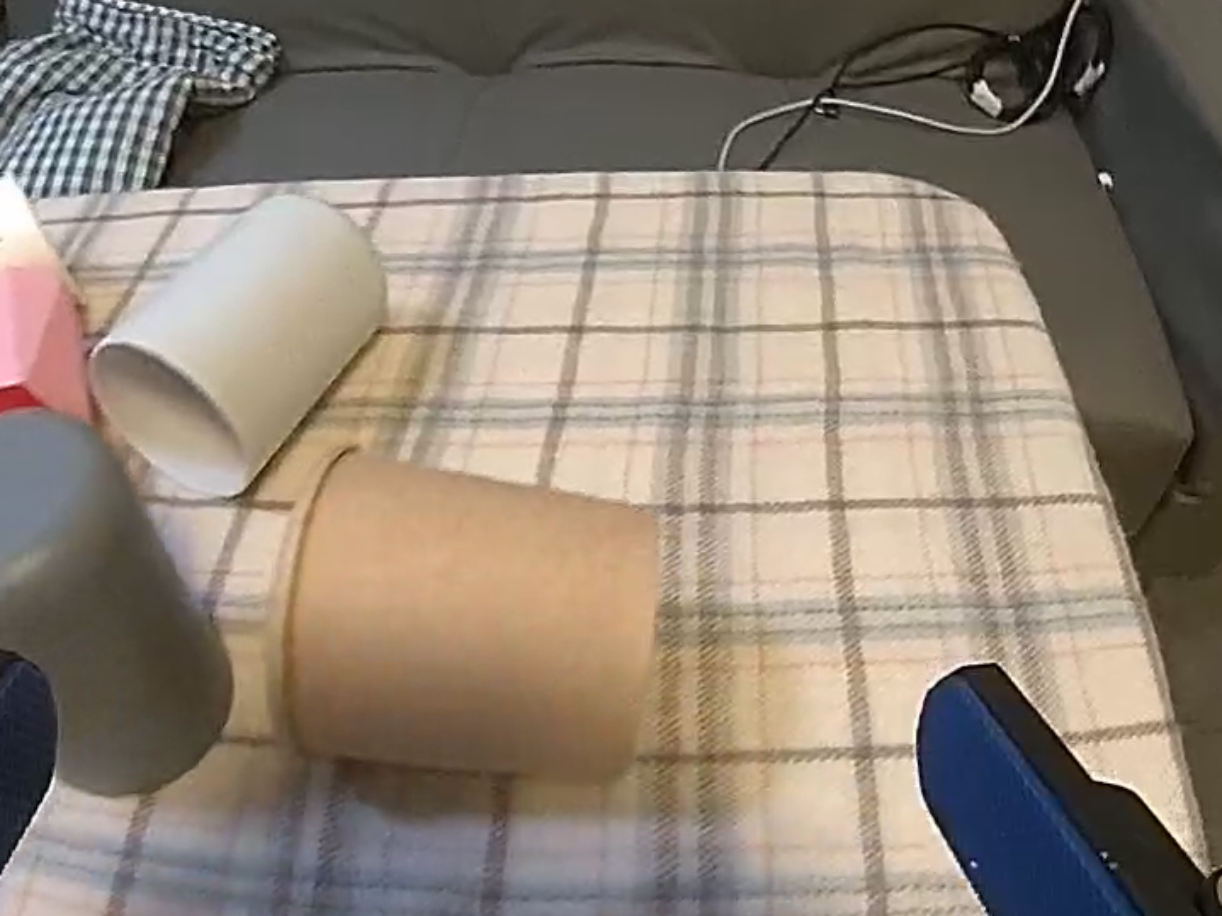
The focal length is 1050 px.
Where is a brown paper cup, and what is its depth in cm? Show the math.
Position in the image: (449, 619)
Edges: (275, 597), (655, 637)
Size in the image = sqrt((655 - 275)^2 + (637 - 597)^2) = 382 px
Real size ≈ 8.7 cm
Depth = focal length * real size / size in the image = 1050 * 8.7 / 382 = 23.9 cm
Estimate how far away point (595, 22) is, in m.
0.975
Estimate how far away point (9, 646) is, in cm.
22.4
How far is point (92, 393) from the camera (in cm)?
35.6
